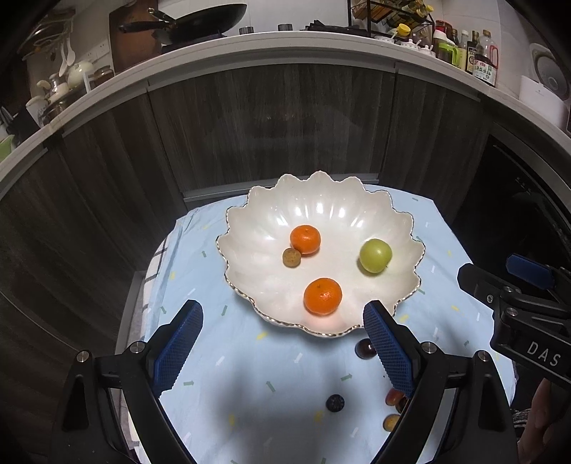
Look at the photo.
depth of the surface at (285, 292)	11.5 inches
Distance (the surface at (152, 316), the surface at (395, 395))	13.3 inches
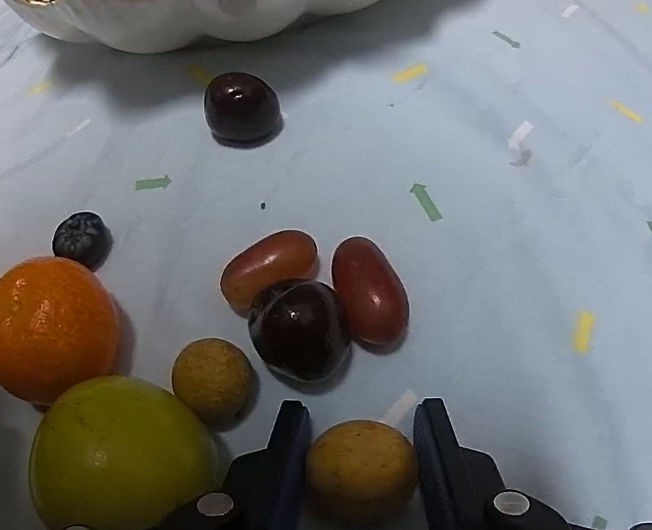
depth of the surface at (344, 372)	5.2 inches
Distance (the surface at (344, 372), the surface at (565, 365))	2.6 inches
